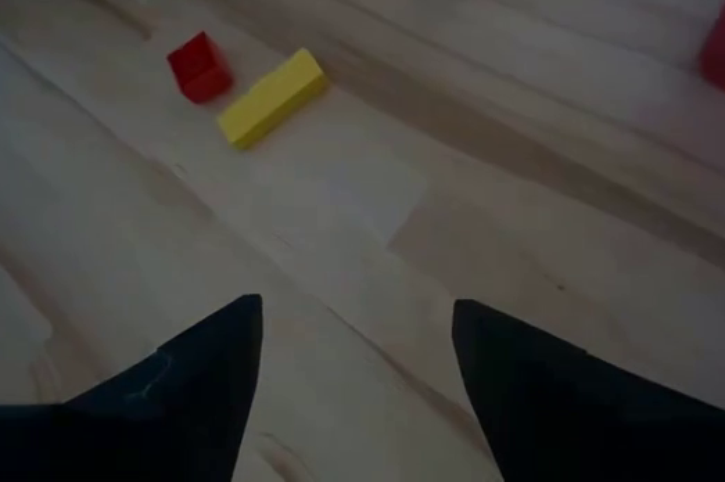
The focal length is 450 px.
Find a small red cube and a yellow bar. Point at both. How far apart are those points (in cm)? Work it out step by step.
Small red cube: pixel (196, 64), depth ≈ 29.4 cm
Yellow bar: pixel (272, 97), depth ≈ 28.0 cm
Gap across the image ≈ 5.8 cm
Depth gap = 29.4 - 28.0 = 1.4 cm
Distance = √(gap across the image² + depth gap²) = √(5.8² + 1.4²) = 6.0 cm
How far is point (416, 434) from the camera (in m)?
0.23
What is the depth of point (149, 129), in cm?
32.7
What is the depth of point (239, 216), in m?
0.29
